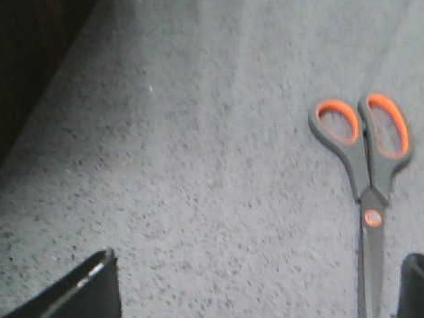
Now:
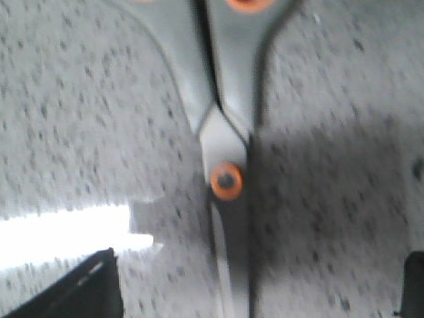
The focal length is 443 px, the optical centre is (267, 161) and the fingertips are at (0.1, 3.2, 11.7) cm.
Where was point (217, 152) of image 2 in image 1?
[369, 204]
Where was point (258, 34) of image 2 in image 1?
[392, 165]
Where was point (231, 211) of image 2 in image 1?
[373, 232]
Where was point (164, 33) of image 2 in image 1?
[351, 156]
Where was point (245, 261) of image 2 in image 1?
[378, 263]
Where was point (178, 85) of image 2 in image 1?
[354, 178]
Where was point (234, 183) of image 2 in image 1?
[377, 219]
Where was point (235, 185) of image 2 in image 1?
[377, 220]
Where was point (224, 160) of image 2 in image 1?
[372, 208]
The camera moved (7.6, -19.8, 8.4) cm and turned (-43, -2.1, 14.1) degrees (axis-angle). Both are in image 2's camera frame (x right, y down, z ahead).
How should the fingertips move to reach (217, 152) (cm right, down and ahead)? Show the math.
Same point in image 1: (369, 204)
Lens distortion: small
Corrected for the turn = (369, 204) rotated by (43, 2.1, -14.1) degrees = (377, -218)
Parallax in y = -218 - 152 = -370 px
Pixels from centre = -218 - 161 = -379 px
Depth = (focal length * move down - pixels from centre * move ahead) / parallax = (443 * (-19.8) - (-379) * 8.4) / (-370) = (-8771.4 - (-3183.6)) / (-370) = -5587.8 / (-370) = 15.1 cm
Right of the camera = (x - centre x) * depth / focal length = (217 - 267) * 15.1 / 443 = -1.7 cm
Down from the camera = (y - centre y) * depth / focal length = (152 - 161) * 15.1 / 443 = -0.3 cm
Offset = (right, down, depth) - fingertips = (-1.7, -0.3, 15.1) - (0.1, 3.2, 11.7) = (-1.8, -3.5, 3.4) cm
Between the fingers? no
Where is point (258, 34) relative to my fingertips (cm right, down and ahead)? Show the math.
Same point in image 1: (392, 165)
Lens distortion: small
Corrected for the turn = (392, 165) rotated by (43, 2.1, -14.1) degrees = (406, -299)
Parallax in y = -299 - 34 = -333 px
Pixels from centre = -299 - 161 = -460 px
Depth = (focal length * move down - pixels from centre * move ahead) / parallax = (443 * (-19.8) - (-460) * 8.4) / (-333) = (-8771.4 - (-3864)) / (-333) = -4907.4 / (-333) = 14.7 cm
Right of the camera = (x - centre x) * depth / focal length = (258 - 267) * 14.7 / 443 = -0.3 cm
Down from the camera = (y - centre y) * depth / focal length = (34 - 161) * 14.7 / 443 = -4.2 cm
Offset = (right, down, depth) - fingertips = (-0.3, -4.2, 14.7) - (0.1, 3.2, 11.7) = (-0.4, -7.4, 3.0) cm
Between the fingers? no
